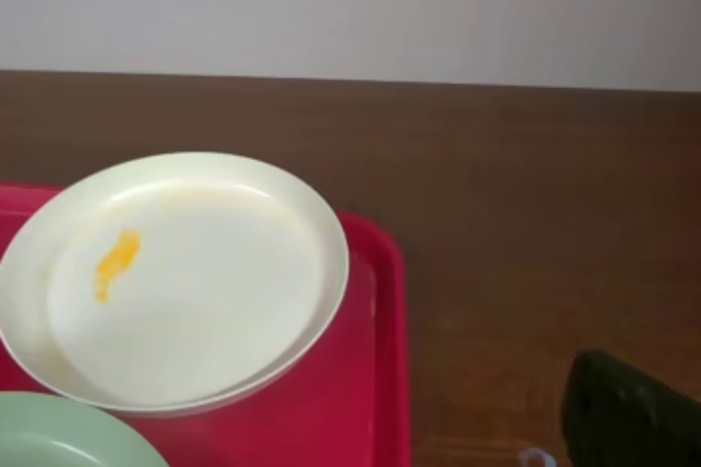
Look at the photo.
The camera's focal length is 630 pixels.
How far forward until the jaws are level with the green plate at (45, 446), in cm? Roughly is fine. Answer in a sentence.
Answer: To be level with the green plate at (45, 446), the gripper must still advance 12 centimeters.
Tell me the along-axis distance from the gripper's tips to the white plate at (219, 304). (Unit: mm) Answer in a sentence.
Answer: Looking down the gripper's axis, the fingertips are behind the white plate at (219, 304) by 206 millimeters.
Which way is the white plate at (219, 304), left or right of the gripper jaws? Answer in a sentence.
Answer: To grasp the white plate at (219, 304), the jaws have to slide left.
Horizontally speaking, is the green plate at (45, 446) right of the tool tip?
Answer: Nope
